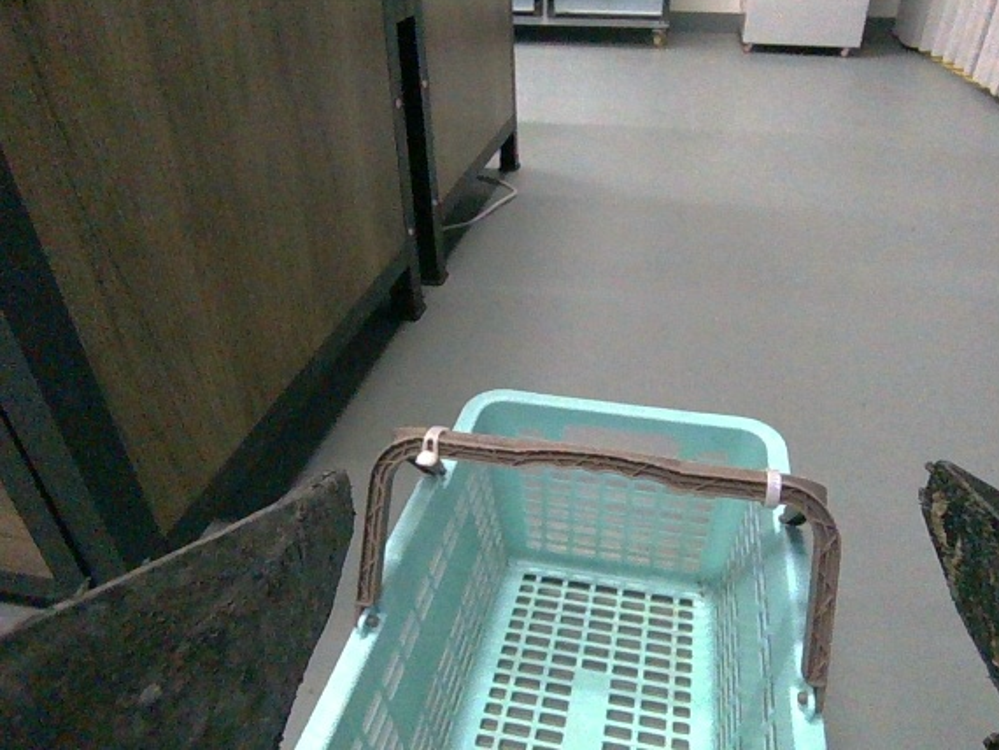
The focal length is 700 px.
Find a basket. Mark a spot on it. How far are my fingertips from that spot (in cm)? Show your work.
Where the fingertips would meet: pixel (621, 485), depth: about 10.2 cm
Basket: pixel (570, 591), depth: about 68.9 cm
Ahead = object depth - fingertip depth = 68.9 - 10.2 = 58.7 cm
Right of the fingertips: about 0.1 cm
Down from the fingertips: about 22.9 cm
Distance = sqrt(ahead^2 + right^2 + down^2) = sqrt(58.7^2 + 0.1^2 + 22.9^2) = 63.0 cm
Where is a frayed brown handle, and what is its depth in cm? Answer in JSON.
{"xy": [698, 479], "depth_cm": 39.6}
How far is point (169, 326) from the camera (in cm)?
57.6
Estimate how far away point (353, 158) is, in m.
0.896
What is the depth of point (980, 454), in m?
0.852
